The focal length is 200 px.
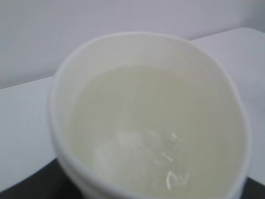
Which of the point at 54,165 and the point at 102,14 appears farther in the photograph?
the point at 102,14

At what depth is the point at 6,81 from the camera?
35.9 centimetres

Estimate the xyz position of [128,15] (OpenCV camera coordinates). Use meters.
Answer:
(-0.008, -0.158, 0.421)

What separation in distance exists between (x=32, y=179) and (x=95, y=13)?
353 mm

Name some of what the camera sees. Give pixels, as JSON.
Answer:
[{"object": "water", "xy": [153, 145]}, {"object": "cup", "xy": [149, 120]}]

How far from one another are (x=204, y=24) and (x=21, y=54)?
0.47 m

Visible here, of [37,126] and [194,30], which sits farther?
[194,30]

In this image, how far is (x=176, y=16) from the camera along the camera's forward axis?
0.50 m

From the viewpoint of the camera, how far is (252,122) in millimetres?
310

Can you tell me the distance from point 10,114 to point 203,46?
0.45 metres

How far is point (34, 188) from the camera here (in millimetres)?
66

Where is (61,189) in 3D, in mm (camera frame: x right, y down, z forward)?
(-23, 31, 66)

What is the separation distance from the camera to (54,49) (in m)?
0.37

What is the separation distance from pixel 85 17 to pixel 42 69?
0.12m

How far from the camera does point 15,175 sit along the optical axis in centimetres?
22.0

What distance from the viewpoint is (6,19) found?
30.3 cm

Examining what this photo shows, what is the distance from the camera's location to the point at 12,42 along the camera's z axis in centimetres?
32.5

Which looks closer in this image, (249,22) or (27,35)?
(27,35)
